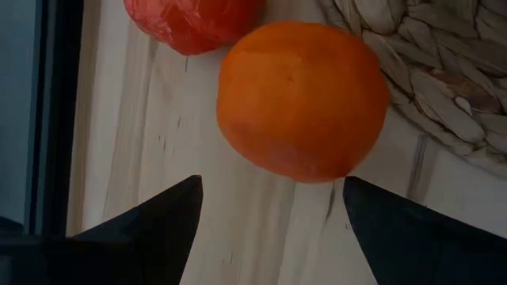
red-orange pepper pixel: [191, 20]
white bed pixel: Not in the image.
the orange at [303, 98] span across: 68 millimeters.
